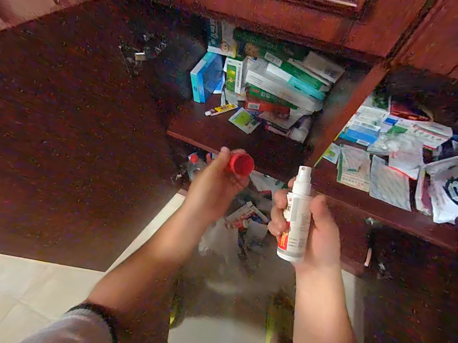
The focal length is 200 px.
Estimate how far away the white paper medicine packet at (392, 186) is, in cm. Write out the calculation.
Edge pixels: (372, 156), (410, 211)
True size ≈ 17.8 cm
Size in pixels = √((410 - 372)² + (211 - 156)²) = 67 px
Distance = focal length × true size / size in pixels = 200 × 17.8 / 67 = 53.1 cm
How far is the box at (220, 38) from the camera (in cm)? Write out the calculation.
Edge pixels: (223, 21), (223, 55)
True size ≈ 9.7 cm
Size in pixels = 55 - 21 = 34 px
Distance = focal length × true size / size in pixels = 200 × 9.7 / 34 = 57.1 cm
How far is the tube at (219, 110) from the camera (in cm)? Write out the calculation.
Edge pixels: (205, 114), (236, 105)
True size ≈ 10.5 cm
Size in pixels = √((236 - 205)² + (114 - 105)²) = 32 px
Distance = focal length × true size / size in pixels = 200 × 10.5 / 32 = 65.6 cm
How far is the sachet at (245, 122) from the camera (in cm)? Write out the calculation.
Edge pixels: (234, 113), (255, 129)
True size ≈ 8.0 cm
Size in pixels = √((255 - 234)² + (129 - 113)²) = 26 px
Distance = focal length × true size / size in pixels = 200 × 8.0 / 26 = 61.5 cm
